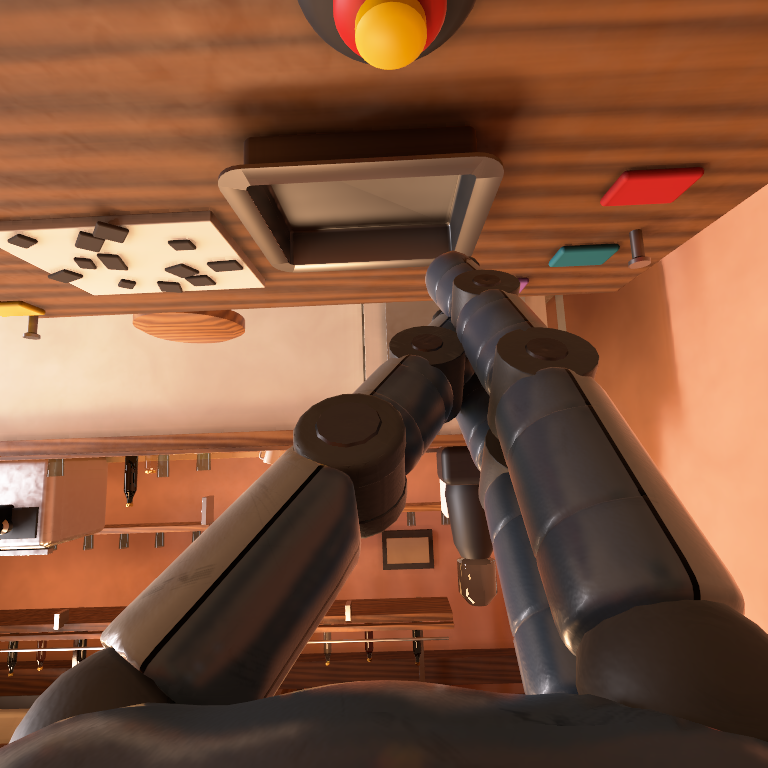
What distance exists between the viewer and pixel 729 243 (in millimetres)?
1642

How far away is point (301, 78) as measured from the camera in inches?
13.48

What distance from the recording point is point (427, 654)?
4.229m

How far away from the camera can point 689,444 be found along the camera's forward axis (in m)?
1.912

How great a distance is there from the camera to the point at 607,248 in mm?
648

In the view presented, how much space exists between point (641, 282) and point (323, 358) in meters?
1.686

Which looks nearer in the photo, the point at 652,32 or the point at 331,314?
the point at 652,32

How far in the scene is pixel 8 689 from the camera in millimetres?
4214

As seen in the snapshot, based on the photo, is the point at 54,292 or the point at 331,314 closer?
the point at 54,292

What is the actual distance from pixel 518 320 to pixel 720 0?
38.2 centimetres

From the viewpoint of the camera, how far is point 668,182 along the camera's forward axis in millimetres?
481

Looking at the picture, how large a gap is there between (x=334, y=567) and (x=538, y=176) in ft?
1.718

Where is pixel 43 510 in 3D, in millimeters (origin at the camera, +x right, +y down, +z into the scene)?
(-2043, 759, 2574)

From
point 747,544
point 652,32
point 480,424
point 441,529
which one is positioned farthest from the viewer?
point 441,529

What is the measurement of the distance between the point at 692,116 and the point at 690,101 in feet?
0.077

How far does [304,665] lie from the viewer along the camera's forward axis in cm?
417.1

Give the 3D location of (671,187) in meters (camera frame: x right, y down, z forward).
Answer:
(0.329, -0.225, 0.490)

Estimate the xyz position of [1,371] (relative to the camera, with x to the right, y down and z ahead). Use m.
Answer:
(-1.904, -0.062, 2.135)

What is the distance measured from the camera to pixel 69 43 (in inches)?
12.06

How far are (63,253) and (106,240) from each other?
3.34 inches

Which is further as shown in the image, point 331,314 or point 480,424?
point 331,314

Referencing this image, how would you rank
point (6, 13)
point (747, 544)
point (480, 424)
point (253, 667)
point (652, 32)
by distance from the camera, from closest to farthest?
point (253, 667) < point (480, 424) < point (6, 13) < point (652, 32) < point (747, 544)

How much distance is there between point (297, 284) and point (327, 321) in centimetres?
137.0
